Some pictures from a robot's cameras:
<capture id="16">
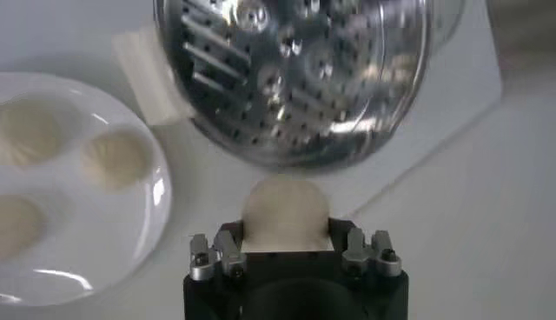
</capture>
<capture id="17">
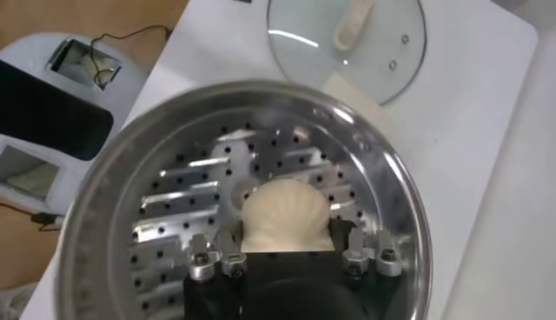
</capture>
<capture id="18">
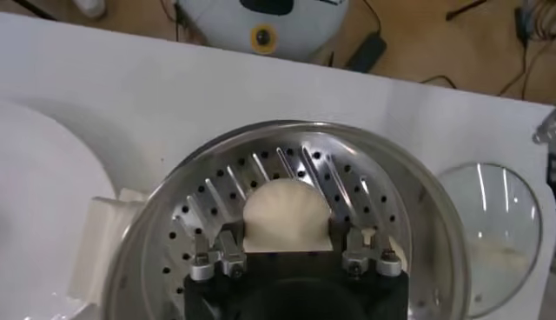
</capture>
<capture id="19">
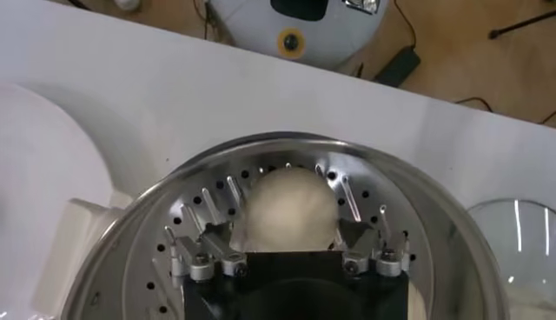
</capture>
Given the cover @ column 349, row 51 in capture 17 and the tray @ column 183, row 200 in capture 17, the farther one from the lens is the cover.
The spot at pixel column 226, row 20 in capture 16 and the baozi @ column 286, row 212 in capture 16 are 22.1 cm apart.
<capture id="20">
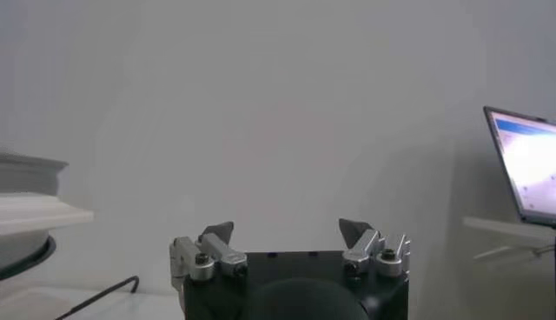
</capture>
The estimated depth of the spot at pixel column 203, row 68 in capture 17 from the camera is 45.0 cm.
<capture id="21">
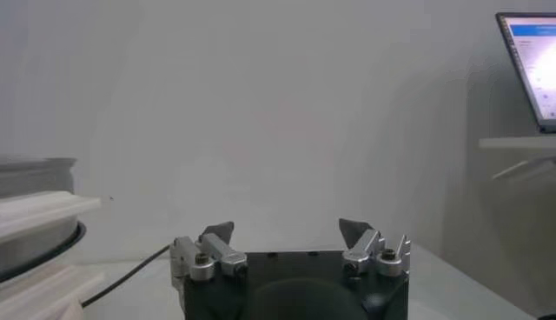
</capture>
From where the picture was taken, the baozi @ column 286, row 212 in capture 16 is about 22.7 cm away.
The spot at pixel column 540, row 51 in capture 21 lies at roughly 61.0 cm from the camera.
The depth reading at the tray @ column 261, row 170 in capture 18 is 27.4 cm.
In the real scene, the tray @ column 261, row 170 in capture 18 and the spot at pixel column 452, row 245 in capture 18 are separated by 18.0 cm, point to point.
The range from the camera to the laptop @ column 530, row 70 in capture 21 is 58.9 cm.
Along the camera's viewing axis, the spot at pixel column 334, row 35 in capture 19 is 88.8 cm out.
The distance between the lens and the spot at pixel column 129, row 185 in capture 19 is 38.2 cm.
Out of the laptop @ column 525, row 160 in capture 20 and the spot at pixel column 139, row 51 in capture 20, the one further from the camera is the laptop @ column 525, row 160 in capture 20.
